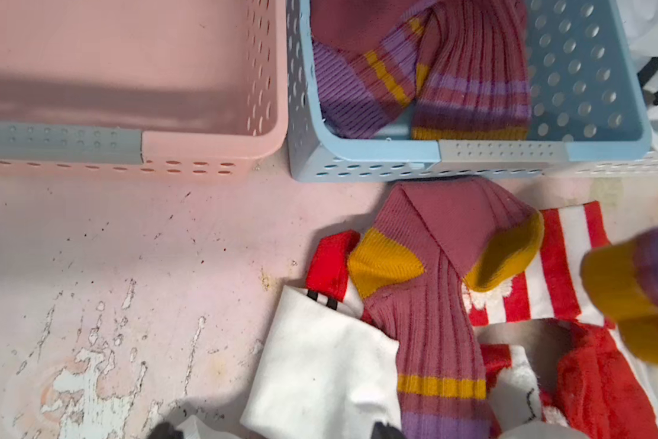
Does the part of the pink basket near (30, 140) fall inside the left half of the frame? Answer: yes
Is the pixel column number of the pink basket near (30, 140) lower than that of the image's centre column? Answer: yes
